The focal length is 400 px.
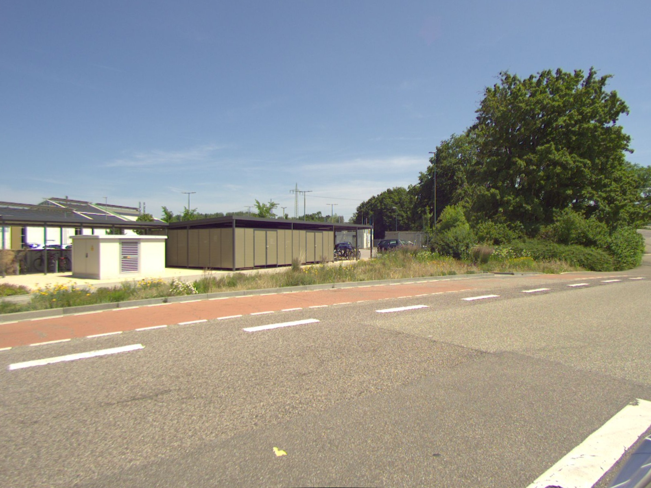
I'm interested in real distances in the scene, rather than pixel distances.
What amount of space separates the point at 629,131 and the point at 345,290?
85.7ft

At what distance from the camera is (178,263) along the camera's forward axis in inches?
946

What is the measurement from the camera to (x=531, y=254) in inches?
873

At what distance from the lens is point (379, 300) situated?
9.78 meters

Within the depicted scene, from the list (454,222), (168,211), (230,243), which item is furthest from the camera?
(168,211)

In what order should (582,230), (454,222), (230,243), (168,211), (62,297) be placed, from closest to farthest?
(62,297)
(230,243)
(582,230)
(454,222)
(168,211)

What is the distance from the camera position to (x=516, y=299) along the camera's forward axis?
1002 cm

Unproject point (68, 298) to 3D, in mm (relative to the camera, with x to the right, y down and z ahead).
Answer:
(-5541, 1132, 8862)

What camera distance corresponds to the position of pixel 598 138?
25894 mm

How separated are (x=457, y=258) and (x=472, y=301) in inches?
648

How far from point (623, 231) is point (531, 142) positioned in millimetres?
9532

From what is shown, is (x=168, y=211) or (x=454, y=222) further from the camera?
(x=168, y=211)

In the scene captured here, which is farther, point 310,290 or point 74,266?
point 74,266

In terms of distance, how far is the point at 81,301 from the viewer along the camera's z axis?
8.78 metres

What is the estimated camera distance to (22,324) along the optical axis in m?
7.28

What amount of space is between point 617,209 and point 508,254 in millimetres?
10329

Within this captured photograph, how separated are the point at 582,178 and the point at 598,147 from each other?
760 cm

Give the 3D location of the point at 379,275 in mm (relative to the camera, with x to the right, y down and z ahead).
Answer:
(2008, 1121, 14982)

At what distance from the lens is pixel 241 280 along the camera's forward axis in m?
13.6

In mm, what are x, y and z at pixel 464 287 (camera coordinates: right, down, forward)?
(4333, 1318, 12570)

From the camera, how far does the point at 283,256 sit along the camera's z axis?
24.7 metres

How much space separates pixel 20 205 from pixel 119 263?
8230 cm

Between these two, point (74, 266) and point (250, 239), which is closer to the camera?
point (74, 266)
